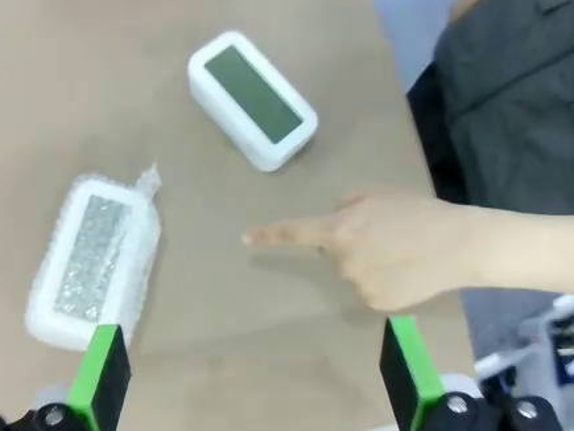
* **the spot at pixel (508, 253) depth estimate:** 0.301 m
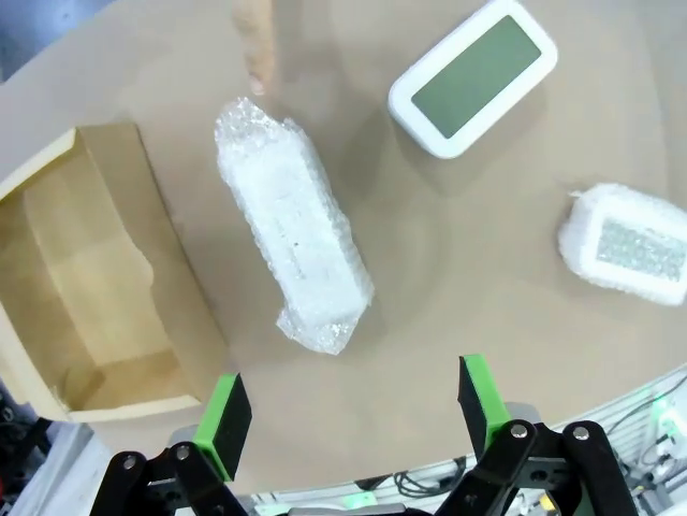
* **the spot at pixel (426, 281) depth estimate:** 0.353 m
